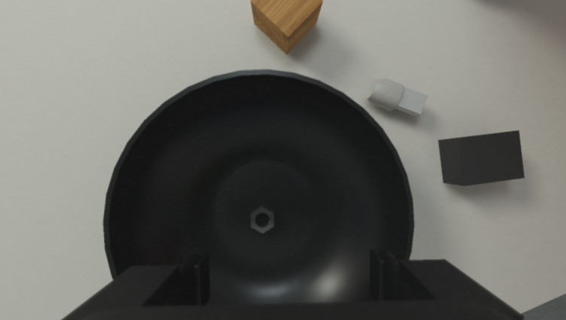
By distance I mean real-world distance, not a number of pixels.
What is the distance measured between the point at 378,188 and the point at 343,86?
0.264 ft

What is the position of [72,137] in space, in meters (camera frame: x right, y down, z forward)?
(-0.148, -0.016, 0.219)

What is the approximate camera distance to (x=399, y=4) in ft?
0.735

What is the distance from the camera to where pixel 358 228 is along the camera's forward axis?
208 millimetres

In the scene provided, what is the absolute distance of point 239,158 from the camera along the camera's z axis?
0.217 metres

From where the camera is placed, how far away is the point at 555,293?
0.227 meters

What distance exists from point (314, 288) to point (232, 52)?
0.179 metres

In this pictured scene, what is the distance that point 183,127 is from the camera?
0.636ft

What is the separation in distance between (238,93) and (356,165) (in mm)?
92

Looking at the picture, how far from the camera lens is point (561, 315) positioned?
46.72 inches

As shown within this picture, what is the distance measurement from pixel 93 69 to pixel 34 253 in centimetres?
13.7

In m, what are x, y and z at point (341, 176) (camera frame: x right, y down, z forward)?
(0.042, 0.012, 0.213)

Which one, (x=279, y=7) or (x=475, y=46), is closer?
(x=279, y=7)

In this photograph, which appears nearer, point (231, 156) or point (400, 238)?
point (400, 238)

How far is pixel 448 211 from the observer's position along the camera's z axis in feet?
0.739

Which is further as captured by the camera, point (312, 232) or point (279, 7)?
point (312, 232)

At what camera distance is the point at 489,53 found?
0.740 ft
